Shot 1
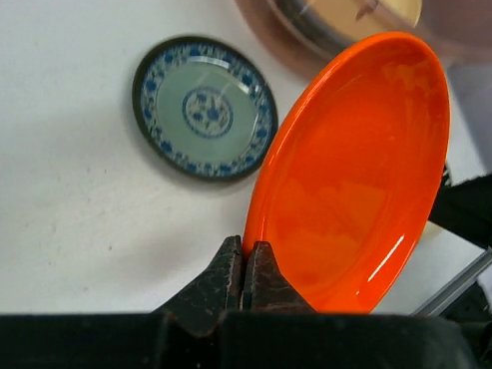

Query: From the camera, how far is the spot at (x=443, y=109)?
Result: 20.1 cm
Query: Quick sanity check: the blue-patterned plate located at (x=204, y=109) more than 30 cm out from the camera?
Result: yes
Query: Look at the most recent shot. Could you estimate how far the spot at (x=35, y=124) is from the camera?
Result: 32.9 cm
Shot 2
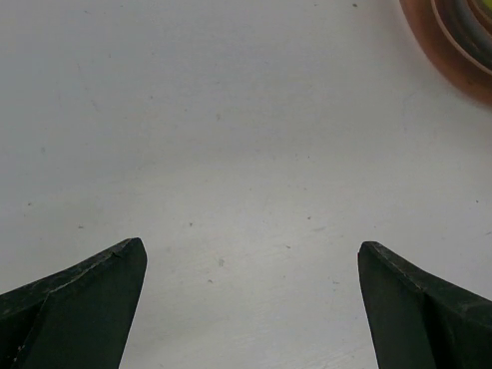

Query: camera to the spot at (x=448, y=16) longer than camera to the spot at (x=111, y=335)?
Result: yes
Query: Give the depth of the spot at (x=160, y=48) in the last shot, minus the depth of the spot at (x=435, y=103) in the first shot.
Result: 22.9 cm
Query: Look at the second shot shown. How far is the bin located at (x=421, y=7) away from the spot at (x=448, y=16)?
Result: 4.1 cm
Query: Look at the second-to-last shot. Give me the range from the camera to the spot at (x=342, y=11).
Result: 36.3 cm
